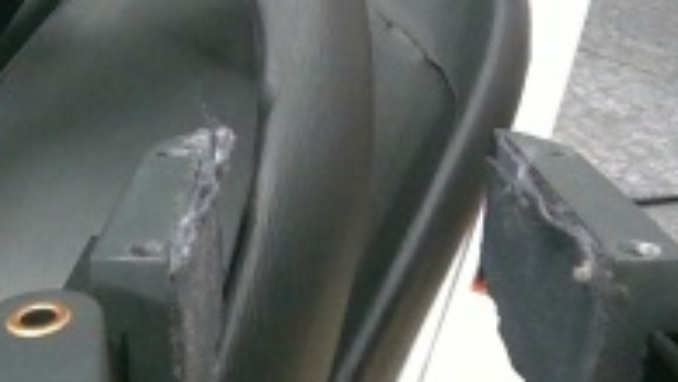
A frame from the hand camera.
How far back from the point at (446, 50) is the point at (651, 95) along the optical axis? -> 1.022 m.
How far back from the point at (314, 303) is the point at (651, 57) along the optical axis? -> 1.107 m.
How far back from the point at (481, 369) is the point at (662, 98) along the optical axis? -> 0.871 m.
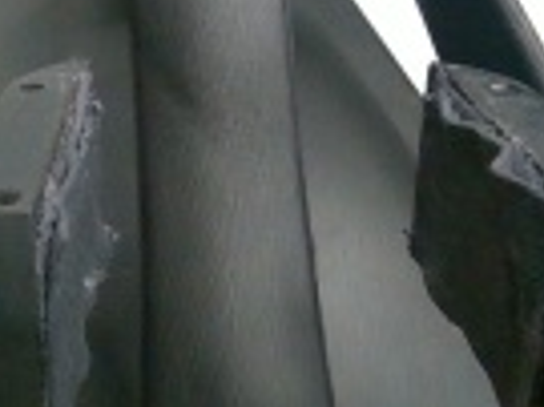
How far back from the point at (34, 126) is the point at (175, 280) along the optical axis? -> 0.027 m.
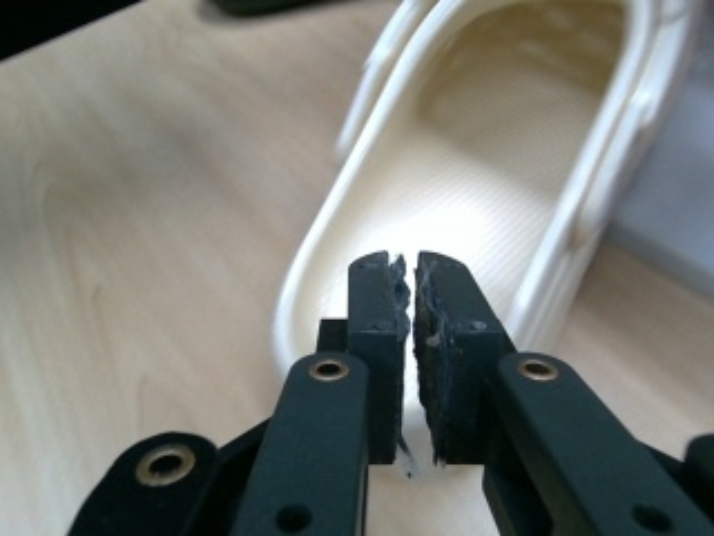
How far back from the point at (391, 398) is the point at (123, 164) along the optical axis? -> 0.199 m.
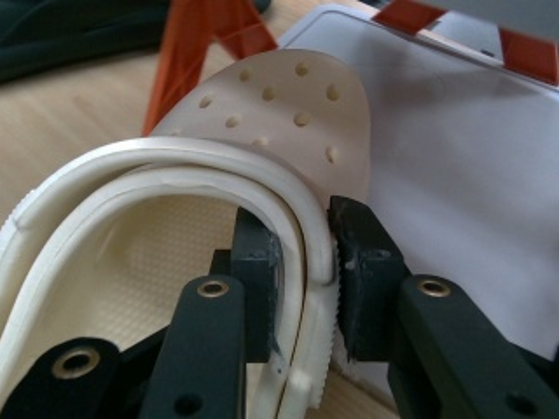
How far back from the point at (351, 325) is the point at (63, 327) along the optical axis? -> 0.038 m.
